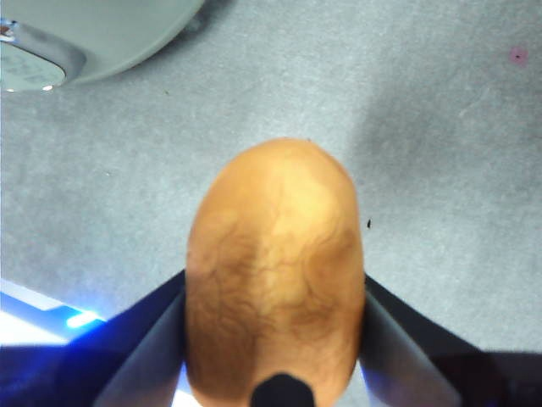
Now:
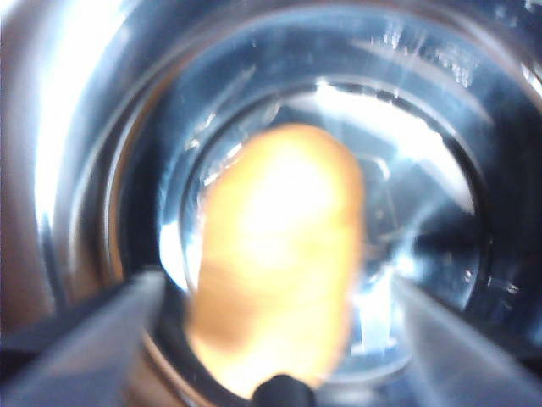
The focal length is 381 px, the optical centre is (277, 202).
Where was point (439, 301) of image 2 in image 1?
on the gripper
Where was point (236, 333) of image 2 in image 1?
out of view
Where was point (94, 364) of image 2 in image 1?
on the gripper
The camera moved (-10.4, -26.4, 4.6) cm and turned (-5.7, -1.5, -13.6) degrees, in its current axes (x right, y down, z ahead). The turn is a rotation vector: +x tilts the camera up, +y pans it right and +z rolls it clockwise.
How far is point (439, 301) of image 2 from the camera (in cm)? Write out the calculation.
Match in image 1: it moves with the camera, so can't triangulate
Depth by eye ~ 10.7 cm
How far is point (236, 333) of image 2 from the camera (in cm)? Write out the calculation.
Match in image 1: out of view, so can't triangulate
Depth by eye ~ 11.5 cm
